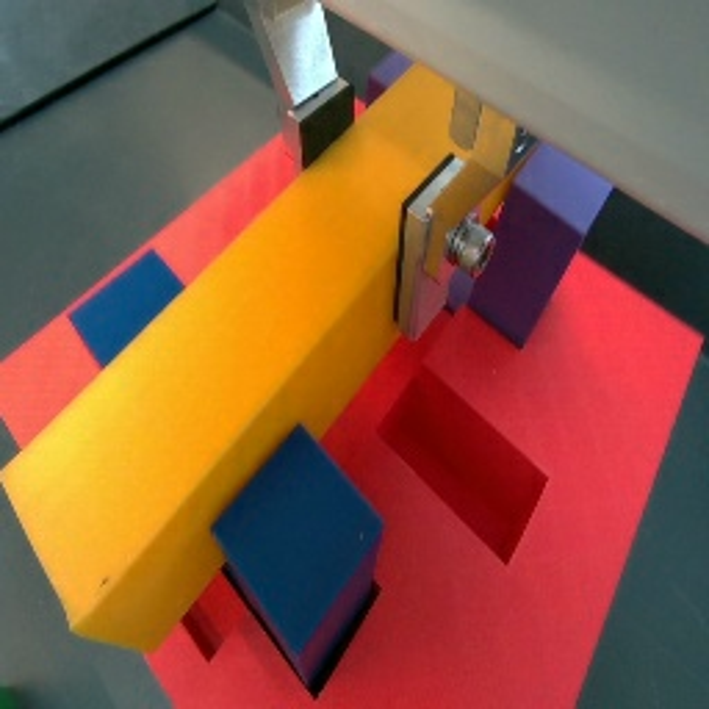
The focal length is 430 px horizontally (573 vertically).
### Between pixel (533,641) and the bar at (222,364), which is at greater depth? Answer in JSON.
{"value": "pixel (533,641)"}

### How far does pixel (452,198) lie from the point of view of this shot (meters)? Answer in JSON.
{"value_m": 0.106}

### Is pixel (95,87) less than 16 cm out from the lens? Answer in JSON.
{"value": false}

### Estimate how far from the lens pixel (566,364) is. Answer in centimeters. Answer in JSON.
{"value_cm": 19.4}

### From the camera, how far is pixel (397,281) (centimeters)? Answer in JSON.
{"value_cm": 12.6}

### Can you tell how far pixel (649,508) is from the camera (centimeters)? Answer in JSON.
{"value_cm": 22.4}

